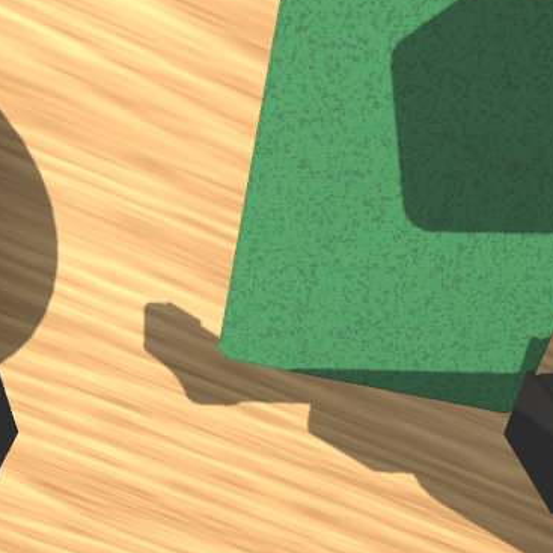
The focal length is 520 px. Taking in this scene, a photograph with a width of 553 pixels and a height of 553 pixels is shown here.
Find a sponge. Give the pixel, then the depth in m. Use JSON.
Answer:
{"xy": [437, 140], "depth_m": 0.111}

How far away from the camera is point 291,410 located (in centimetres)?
16.0

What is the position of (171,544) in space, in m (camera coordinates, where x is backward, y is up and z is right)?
(-0.176, -0.097, -0.038)

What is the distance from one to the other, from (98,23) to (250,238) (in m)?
0.07

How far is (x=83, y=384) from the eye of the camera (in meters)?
0.16

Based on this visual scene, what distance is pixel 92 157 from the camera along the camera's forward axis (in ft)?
0.46

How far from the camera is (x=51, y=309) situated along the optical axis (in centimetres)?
15.1

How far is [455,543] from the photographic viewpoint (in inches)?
6.82

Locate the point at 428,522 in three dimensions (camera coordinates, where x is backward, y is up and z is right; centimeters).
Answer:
(-17.1, -8.2, 5.0)

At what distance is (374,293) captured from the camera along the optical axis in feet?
0.39

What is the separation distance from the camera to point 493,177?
0.11 meters

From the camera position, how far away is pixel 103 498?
170mm
